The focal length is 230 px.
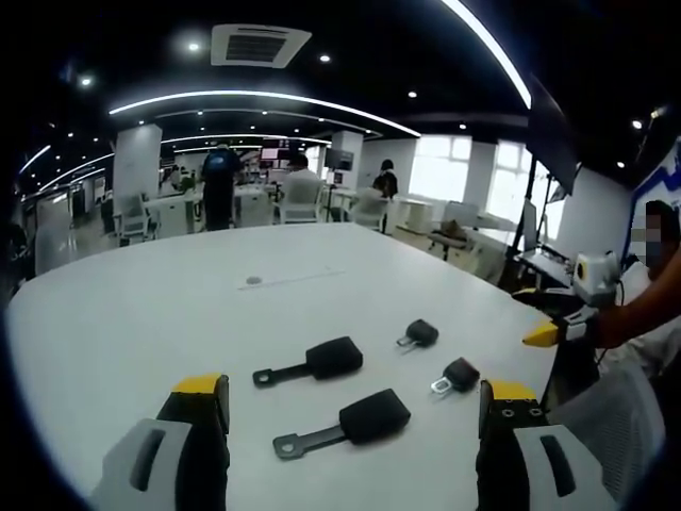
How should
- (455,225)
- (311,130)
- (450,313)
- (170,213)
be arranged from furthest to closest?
(311,130) → (455,225) → (170,213) → (450,313)

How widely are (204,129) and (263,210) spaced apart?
163.03 inches

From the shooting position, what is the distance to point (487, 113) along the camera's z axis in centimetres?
289.1

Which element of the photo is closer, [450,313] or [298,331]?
[298,331]

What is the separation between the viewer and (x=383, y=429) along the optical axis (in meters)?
0.20

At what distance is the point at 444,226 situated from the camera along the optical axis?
10.055ft

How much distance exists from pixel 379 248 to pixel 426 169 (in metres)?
5.30

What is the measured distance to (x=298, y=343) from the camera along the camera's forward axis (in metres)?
0.35

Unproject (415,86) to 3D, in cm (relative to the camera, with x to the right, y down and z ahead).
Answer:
(118.5, -344.9, 295.2)

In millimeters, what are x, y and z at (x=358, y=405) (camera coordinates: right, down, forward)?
(8, 149, 226)

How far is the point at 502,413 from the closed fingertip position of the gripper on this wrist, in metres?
0.08

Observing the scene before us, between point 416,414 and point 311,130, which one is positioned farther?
point 311,130

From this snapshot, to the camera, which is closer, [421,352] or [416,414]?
[416,414]

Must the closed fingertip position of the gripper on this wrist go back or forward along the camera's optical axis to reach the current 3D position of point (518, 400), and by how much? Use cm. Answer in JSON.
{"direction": "back", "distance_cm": 4.7}

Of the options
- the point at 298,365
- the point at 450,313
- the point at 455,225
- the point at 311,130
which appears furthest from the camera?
the point at 311,130

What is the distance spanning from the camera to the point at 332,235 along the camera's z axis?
3.250ft

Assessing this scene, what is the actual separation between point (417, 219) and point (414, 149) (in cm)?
238.8

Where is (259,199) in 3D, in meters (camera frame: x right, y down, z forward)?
(-1.320, -1.070, 2.921)

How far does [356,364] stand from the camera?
30.9cm

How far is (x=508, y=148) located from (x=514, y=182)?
2.597ft

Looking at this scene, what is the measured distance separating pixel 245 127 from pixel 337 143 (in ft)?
8.97

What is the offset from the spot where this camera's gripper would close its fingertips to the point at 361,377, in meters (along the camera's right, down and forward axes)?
(0.011, 0.089, 0.184)

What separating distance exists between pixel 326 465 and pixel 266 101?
553.9 centimetres

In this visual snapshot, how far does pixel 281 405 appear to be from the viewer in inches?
9.31

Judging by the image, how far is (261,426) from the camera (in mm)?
202

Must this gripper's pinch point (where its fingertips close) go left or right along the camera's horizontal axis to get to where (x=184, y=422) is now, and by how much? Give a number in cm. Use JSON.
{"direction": "left", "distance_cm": 6.5}

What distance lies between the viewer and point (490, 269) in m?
2.09
